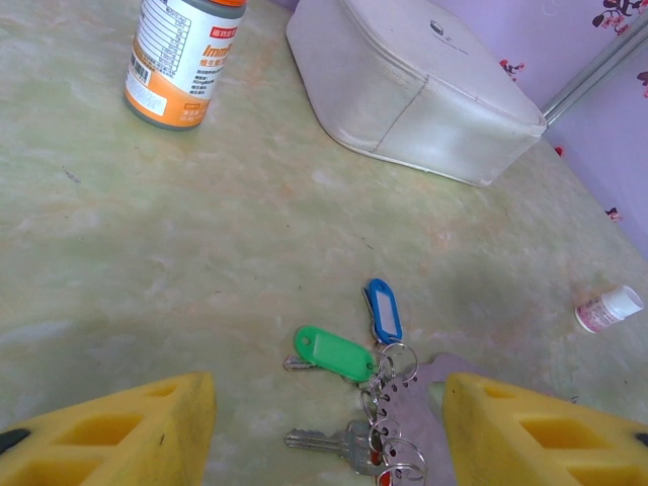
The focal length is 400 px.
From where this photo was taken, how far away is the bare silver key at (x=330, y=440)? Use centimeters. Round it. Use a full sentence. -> The distance from the camera to the bare silver key at (x=330, y=440) is 19 centimeters.
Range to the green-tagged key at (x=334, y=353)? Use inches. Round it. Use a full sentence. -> The green-tagged key at (x=334, y=353) is at a depth of 8 inches.
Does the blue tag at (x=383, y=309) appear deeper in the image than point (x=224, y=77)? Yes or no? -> No.
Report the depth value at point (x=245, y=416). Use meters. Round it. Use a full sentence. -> The distance from the camera to point (x=245, y=416) is 0.18 meters.
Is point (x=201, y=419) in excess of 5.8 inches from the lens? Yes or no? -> No.
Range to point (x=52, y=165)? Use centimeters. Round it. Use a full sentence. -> From the lens, point (x=52, y=165) is about 20 centimeters away.
